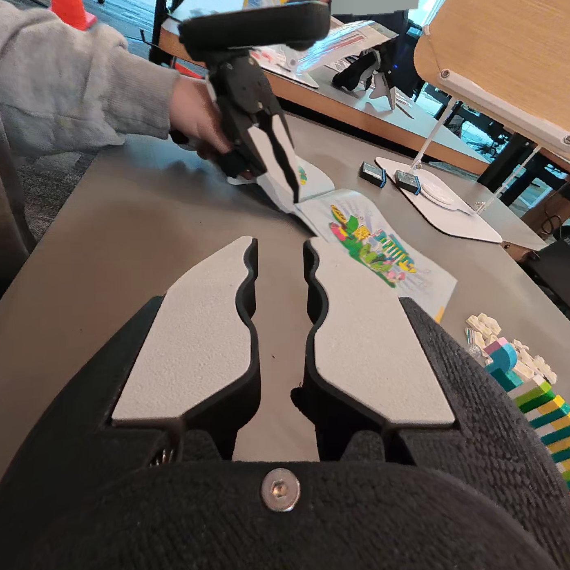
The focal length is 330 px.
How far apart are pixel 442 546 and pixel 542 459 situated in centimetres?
2.8

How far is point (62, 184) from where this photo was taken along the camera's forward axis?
127.4 centimetres

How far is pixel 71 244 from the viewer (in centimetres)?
22.1

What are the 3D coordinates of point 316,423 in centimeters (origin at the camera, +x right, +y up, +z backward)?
(0.7, -3.2, -8.0)

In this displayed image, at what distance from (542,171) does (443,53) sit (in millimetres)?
1911

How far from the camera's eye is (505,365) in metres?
0.150

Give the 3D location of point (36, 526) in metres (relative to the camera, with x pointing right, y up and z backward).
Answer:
(-0.037, -0.036, -0.052)

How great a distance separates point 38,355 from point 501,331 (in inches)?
15.62

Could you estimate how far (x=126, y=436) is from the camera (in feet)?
0.207

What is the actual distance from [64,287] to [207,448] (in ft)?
0.606

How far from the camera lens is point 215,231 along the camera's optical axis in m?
0.288

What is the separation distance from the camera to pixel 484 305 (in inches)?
14.86

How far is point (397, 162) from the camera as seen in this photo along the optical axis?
62.9cm

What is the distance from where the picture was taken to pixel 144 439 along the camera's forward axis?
0.205 ft

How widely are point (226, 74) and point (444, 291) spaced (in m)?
0.307

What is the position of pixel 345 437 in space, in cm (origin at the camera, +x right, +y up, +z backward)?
(1.3, -3.3, -7.6)

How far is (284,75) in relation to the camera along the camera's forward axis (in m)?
0.575
